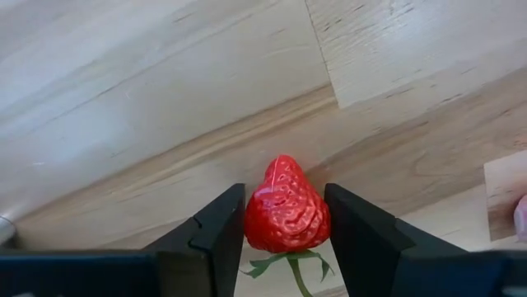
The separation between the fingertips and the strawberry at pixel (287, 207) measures 0.019 m.
